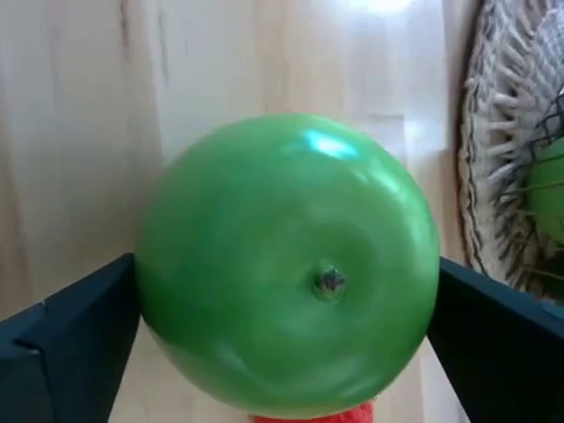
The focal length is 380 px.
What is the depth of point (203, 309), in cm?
7.6
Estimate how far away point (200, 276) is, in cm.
7.6
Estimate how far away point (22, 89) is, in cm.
10.5
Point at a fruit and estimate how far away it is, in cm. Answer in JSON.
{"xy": [289, 242], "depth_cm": 7.4}
